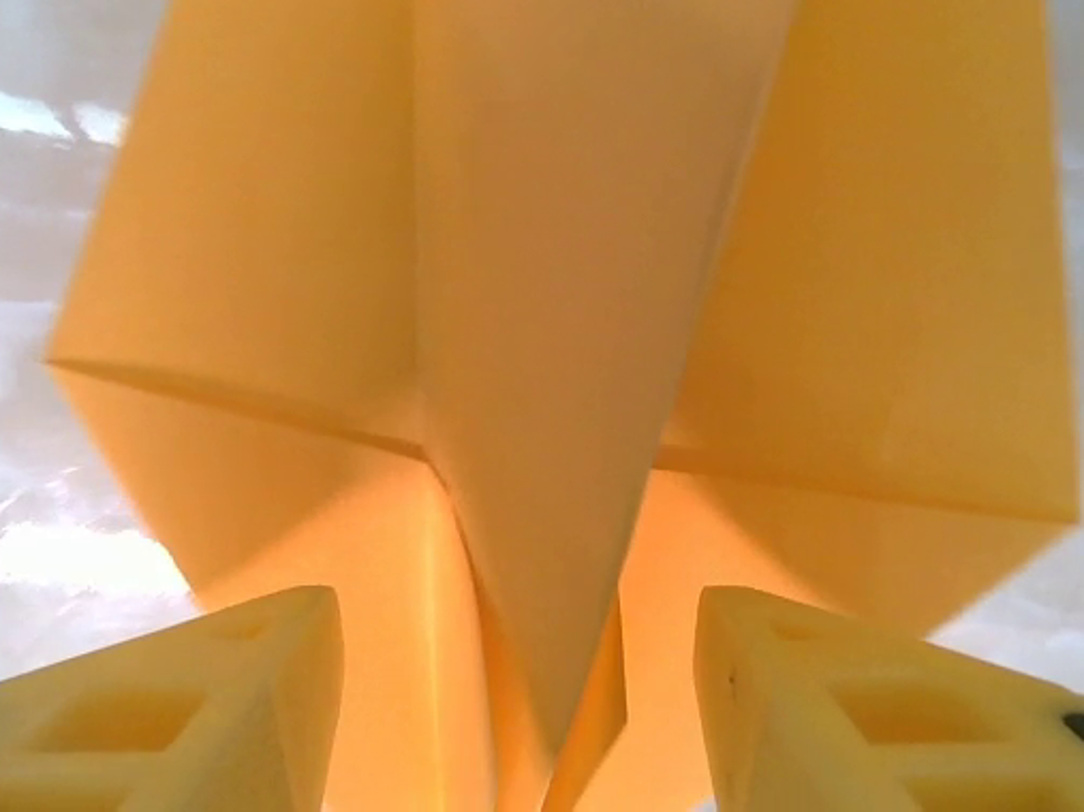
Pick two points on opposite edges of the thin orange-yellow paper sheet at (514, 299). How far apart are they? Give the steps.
Physical span ≈ 12.8 cm
Endpoints: (69, 299), (1061, 299)
Apparent span = 1061 - 69 = 992 px
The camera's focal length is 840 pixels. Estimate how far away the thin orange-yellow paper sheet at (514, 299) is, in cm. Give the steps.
Depth = focal length · physical span / apparent span = 840 · 12.8 / 992 = 10.8 cm
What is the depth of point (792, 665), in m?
0.071
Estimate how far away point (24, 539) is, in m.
0.115
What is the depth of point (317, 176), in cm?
10.4
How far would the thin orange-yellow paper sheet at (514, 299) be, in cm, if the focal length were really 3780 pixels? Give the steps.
Depth = focal length · physical span / apparent span = 3780 · 12.8 / 992 = 48.8 cm
